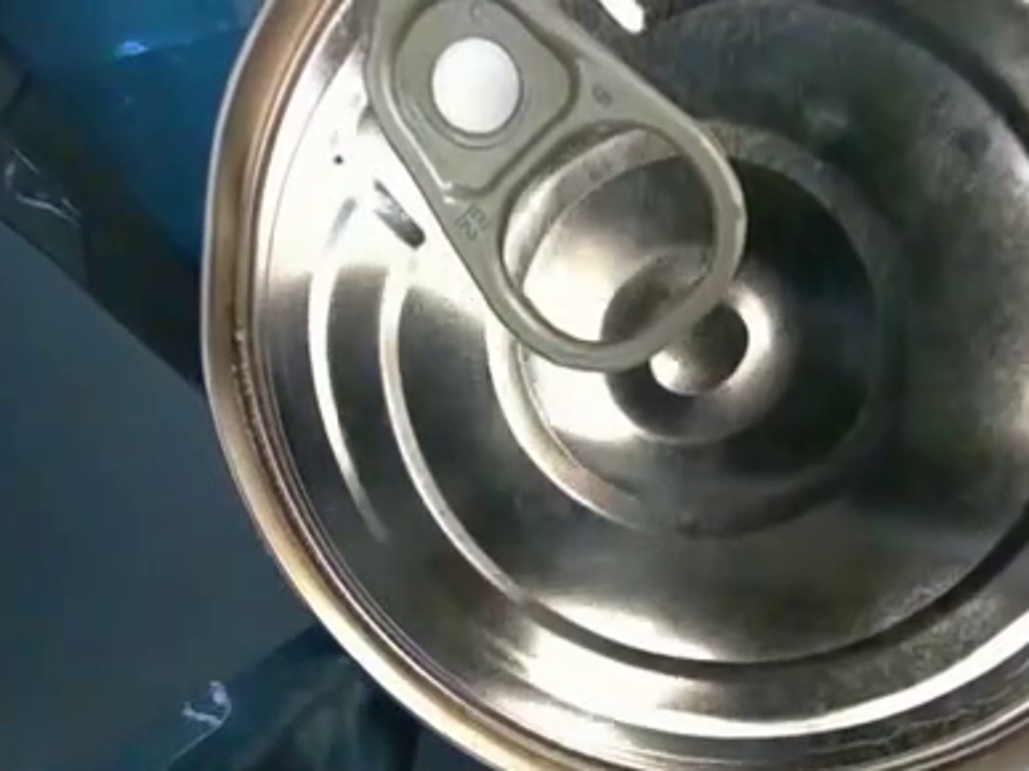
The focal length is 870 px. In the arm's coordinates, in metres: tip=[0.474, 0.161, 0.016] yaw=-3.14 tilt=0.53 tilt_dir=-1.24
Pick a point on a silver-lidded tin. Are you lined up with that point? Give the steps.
Silver-lidded tin: pixel (769, 580)
Where the gripper would land: (692, 621)
Offset right in the image ≈ 0.010 m
Offset up in the image ≈ 0.005 m
Image right, in the arm's axes = (cos(yaw), sin(yaw)) = (cos(-3.14), sin(-3.14)) = (-1.000, -0.002)
Image up, in the arm's axes = (-sin(yaw), cos(yaw)) = (0.002, -1.000)
Move = offset right × image right + offset up × image up = 0.010 × (-1.000, -0.002) + 0.005 × (0.002, -1.000) = (-0.010, -0.005) m
Target = tip + move = (0.474, 0.161) + (-0.010, -0.005) = (0.464, 0.156) m
Length of the move = √((-0.010)² + (-0.005)²) = 0.011 m
Lined up (within 0.02 m)? 0.011 < 0.02, so yes
